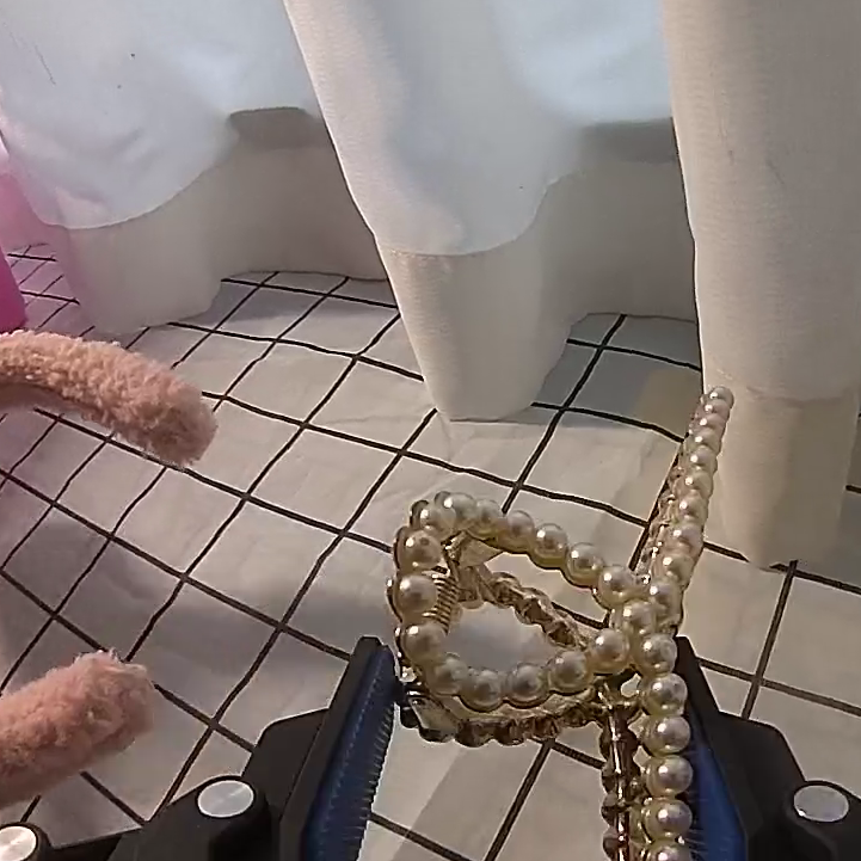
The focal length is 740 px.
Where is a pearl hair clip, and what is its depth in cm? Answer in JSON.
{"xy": [613, 677], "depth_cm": 10.7}
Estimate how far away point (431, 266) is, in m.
0.237
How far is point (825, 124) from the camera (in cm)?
12.5
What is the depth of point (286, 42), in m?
0.276
